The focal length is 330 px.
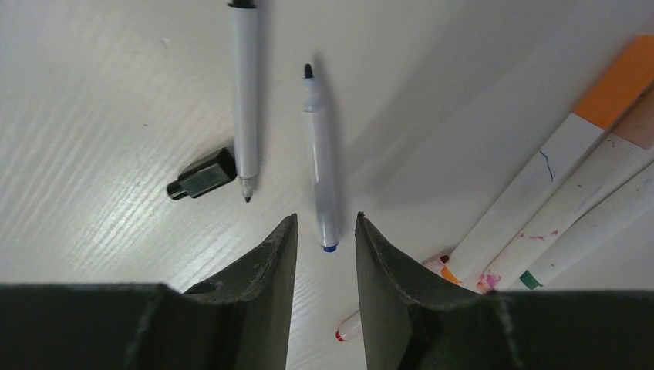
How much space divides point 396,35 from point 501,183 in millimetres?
77

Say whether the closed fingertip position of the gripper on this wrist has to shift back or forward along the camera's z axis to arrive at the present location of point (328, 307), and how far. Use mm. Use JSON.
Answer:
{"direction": "forward", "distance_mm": 46}

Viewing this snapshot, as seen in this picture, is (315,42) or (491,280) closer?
(315,42)

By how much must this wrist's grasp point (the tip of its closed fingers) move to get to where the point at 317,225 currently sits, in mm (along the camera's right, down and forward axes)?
(-5, 3, 15)

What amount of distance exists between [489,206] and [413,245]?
4.0 cm

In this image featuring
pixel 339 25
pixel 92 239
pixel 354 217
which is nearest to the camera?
pixel 339 25

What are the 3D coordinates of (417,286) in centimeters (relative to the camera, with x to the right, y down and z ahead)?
(2.0, 2.3, 7.6)

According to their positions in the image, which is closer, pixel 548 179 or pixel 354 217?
pixel 548 179

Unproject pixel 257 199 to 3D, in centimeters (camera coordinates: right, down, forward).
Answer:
(-3.4, 0.7, 15.9)

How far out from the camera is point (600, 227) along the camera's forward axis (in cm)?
14.0

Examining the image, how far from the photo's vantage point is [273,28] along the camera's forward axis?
0.393ft

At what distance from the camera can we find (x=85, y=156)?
0.513 ft

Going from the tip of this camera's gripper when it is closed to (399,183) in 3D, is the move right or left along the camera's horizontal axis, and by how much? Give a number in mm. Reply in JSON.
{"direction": "right", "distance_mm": 33}

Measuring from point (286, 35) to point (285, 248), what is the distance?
7.6 cm

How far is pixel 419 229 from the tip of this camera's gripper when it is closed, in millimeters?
46

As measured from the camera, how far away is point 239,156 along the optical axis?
5.57 inches

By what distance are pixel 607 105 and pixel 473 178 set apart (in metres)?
0.05

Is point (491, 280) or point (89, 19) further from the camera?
point (491, 280)

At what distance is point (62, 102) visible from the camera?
14.3cm

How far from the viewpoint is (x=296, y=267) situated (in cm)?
18.1

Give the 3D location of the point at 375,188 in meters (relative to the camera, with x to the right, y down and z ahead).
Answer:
(0.020, 0.002, 0.150)

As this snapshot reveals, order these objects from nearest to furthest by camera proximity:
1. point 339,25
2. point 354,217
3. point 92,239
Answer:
1. point 339,25
2. point 354,217
3. point 92,239

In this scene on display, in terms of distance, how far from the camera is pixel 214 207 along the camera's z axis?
165 millimetres

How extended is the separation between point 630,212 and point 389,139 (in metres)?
0.10

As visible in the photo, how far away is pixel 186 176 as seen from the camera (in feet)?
0.48

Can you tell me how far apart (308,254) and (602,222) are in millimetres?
134

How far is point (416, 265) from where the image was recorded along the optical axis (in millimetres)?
93
